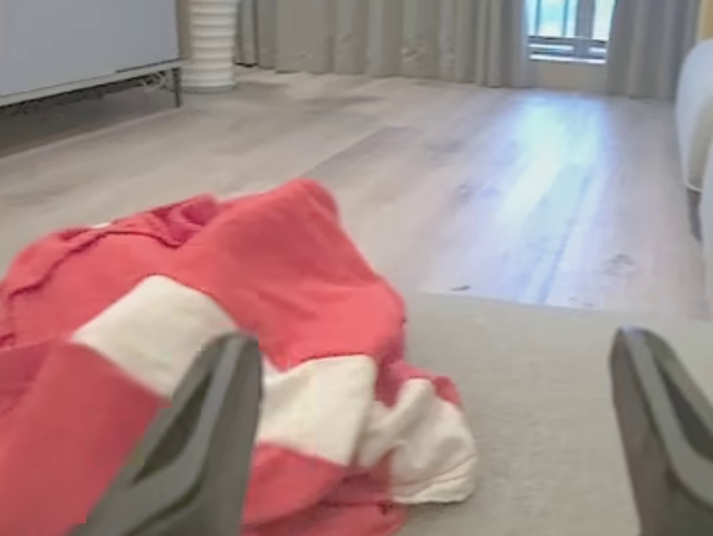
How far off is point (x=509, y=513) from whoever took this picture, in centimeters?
That's 31.0 cm.
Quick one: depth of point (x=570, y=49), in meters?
Point (x=570, y=49) sits about 3.826 m away.
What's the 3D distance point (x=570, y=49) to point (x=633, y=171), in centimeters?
157.5 cm
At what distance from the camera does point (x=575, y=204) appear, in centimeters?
It's 209.3 cm away.
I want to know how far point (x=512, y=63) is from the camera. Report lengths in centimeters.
Its depth is about 379.6 cm.
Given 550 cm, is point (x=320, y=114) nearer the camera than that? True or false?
True.
